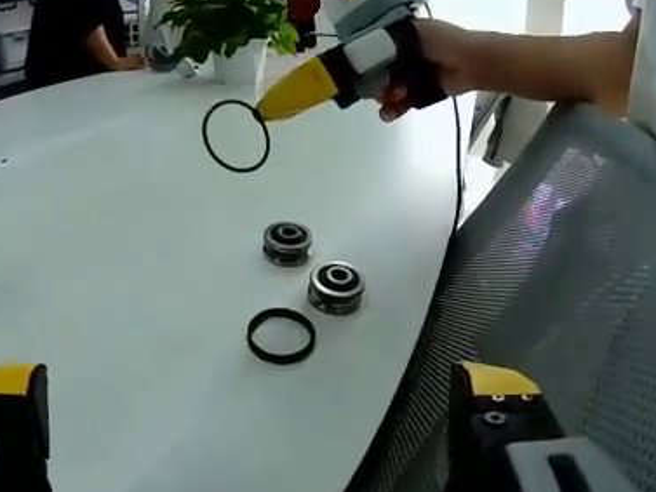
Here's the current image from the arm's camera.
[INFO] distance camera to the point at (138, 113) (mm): 613
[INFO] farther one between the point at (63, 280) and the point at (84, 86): point at (84, 86)
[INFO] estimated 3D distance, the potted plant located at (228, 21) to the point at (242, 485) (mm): 900
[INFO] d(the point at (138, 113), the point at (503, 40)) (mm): 642
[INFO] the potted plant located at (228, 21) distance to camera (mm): 738
